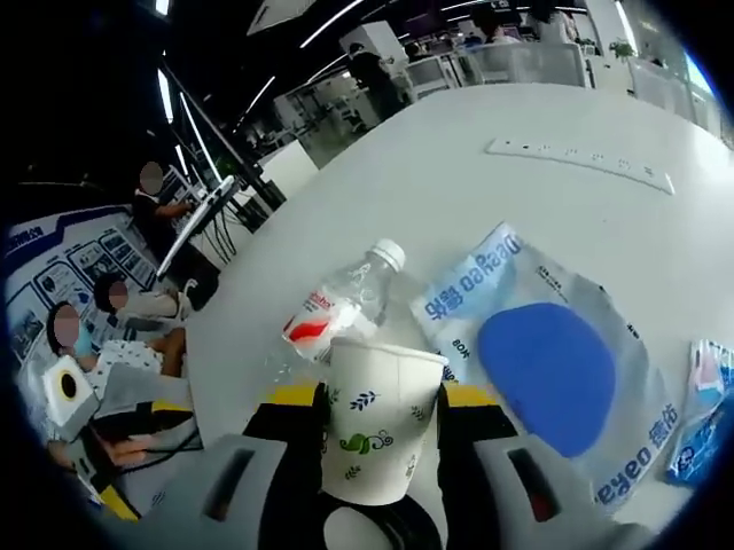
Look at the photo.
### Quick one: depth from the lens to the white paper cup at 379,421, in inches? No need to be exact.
I'd estimate 3 inches.

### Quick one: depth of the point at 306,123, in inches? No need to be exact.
I'd estimate 158 inches.

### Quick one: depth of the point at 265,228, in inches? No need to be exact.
I'd estimate 20 inches.

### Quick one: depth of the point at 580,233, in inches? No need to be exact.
I'd estimate 6 inches.

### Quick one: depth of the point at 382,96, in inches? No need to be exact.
I'd estimate 104 inches.

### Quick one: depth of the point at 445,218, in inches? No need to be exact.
I'd estimate 10 inches.

